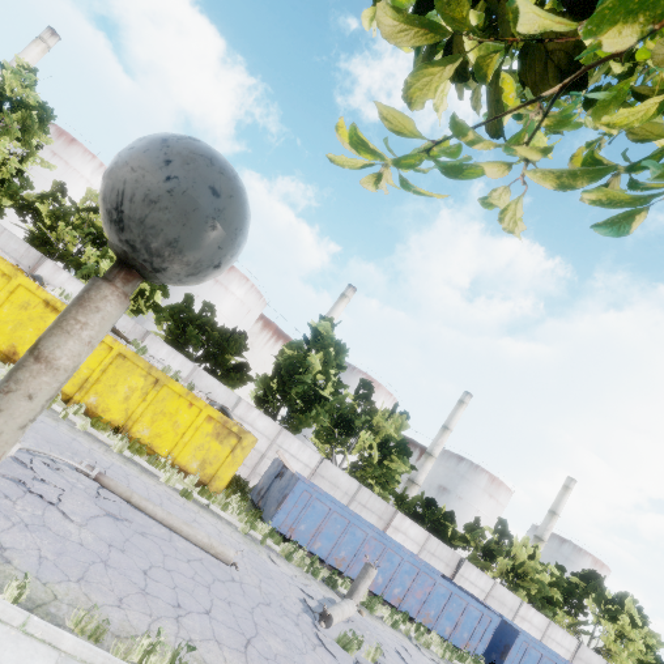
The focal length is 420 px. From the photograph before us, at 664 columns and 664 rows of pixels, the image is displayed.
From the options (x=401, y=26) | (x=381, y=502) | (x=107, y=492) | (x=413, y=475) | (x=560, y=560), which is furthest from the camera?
(x=560, y=560)

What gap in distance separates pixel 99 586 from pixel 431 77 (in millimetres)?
6934

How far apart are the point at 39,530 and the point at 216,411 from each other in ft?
29.5

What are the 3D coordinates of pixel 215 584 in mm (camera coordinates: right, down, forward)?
(-2348, 5080, 7883)

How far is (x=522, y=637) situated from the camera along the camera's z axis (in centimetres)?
1856

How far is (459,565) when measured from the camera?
25719 mm

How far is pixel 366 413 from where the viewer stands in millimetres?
31547

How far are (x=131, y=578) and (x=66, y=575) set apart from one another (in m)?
1.22

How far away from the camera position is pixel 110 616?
16.3ft

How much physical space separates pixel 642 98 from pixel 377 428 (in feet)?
93.0

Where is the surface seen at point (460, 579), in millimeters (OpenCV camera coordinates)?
(8052, 15622, 25527)

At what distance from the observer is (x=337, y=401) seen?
90.2 feet

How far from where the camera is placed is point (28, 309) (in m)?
13.1

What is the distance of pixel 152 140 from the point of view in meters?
0.83

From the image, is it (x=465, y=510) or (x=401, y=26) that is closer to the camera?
(x=401, y=26)

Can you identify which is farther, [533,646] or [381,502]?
[381,502]

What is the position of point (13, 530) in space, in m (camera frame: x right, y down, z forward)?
(-4.36, 2.72, 5.31)

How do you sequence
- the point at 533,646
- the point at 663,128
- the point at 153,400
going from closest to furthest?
the point at 663,128 < the point at 153,400 < the point at 533,646

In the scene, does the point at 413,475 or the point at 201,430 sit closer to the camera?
the point at 201,430

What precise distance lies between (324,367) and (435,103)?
81.4 ft

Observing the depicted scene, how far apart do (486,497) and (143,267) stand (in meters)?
69.9

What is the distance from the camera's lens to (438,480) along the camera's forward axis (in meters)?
64.4

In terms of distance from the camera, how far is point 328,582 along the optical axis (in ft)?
45.0
